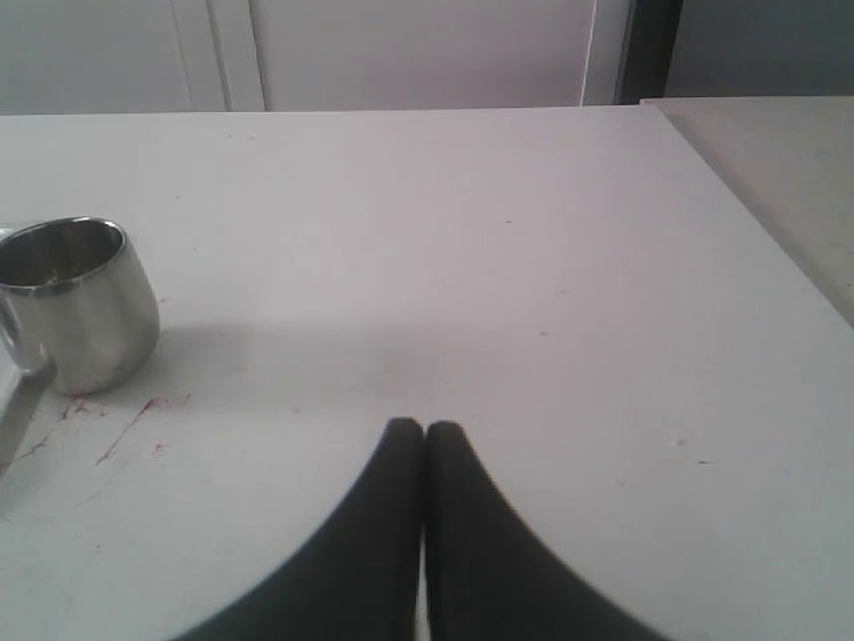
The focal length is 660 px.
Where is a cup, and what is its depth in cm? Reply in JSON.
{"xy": [78, 306], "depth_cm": 33.5}
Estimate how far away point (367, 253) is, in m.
0.496
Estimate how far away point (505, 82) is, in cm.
108.7
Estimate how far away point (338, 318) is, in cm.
43.1
